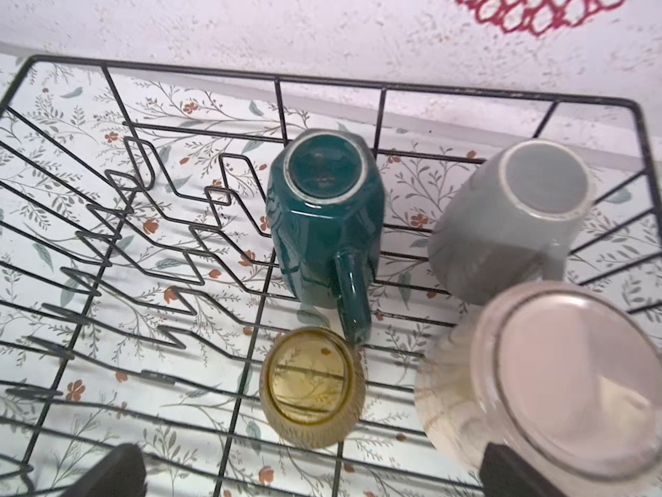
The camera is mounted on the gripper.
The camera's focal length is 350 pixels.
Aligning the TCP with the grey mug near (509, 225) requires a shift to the right.
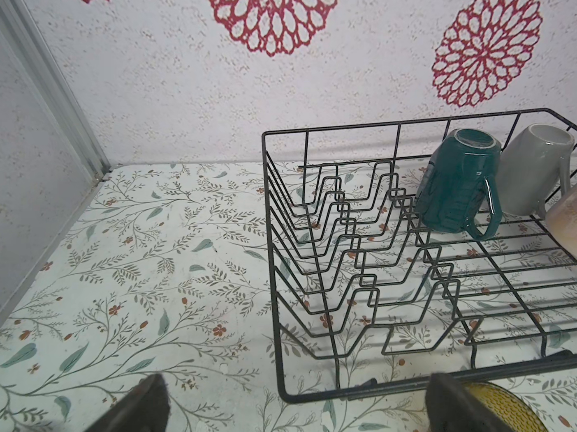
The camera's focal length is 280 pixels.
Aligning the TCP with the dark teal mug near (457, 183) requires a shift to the right.
